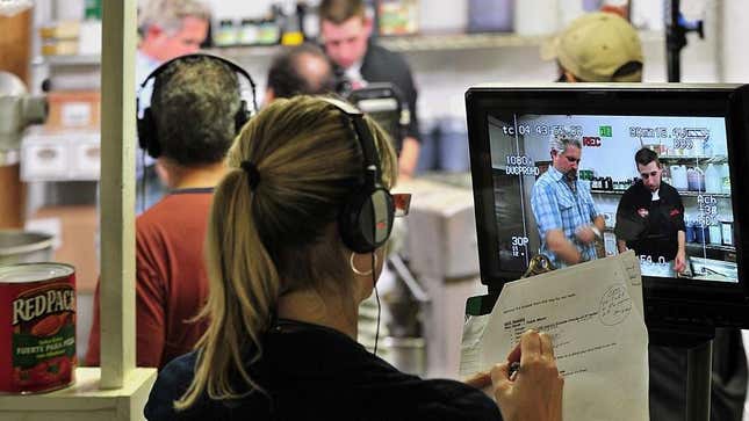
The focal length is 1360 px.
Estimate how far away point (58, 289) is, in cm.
194.9
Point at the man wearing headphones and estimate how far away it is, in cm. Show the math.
Position in the image: (181, 212)
Edges: (151, 365), (204, 57)
Size in the image = sqrt((204 - 151)^2 + (365 - 57)^2) = 313 px
Physical size ≈ 60.6 cm
Distance from the camera = focal length * physical size / size in the image = 1360 * 60.6 / 313 = 263.3 cm
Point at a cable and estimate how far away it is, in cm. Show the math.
Position in the image: (377, 298)
Edges: (374, 252), (376, 354)
Size in the image = sqrt((376 - 374)^2 + (354 - 252)^2) = 102 px
Physical size ≈ 14.6 cm
Distance from the camera = focal length * physical size / size in the image = 1360 * 14.6 / 102 = 194.7 cm
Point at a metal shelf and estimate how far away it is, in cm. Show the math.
Position in the image: (383, 41)
Edges: (35, 59), (662, 36)
Size in the image = sqrt((662 - 35)^2 + (59 - 36)^2) = 627 px
Physical size ≈ 219.9 cm
Distance from the camera = focal length * physical size / size in the image = 1360 * 219.9 / 627 = 477.0 cm
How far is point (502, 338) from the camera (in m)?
1.93
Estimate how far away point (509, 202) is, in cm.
198.4
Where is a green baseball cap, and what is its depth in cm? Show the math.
Position in the image: (598, 49)
Edges: (545, 45), (641, 52)
Size in the image = sqrt((641 - 545)^2 + (52 - 45)^2) = 96 px
Physical size ≈ 20.7 cm
Distance from the camera = focal length * physical size / size in the image = 1360 * 20.7 / 96 = 293.2 cm
